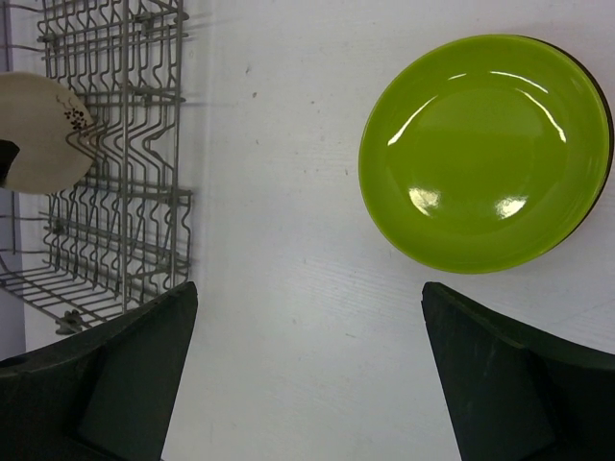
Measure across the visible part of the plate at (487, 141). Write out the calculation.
True span ≈ 14.6 cm
Edge pixels: (485, 36), (485, 272)
Apparent span = 272 − 36 = 236 px
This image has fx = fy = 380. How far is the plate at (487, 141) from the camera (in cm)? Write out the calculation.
Distance from the camera = focal length × true span ÷ apparent span = 380 × 14.6 ÷ 236 = 23.5 cm
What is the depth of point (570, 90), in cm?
21.2
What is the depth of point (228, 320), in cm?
42.7
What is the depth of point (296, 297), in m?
0.37
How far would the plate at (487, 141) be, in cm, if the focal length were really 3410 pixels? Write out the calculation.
Distance from the camera = focal length × true span ÷ apparent span = 3410 × 14.6 ÷ 236 = 211.0 cm
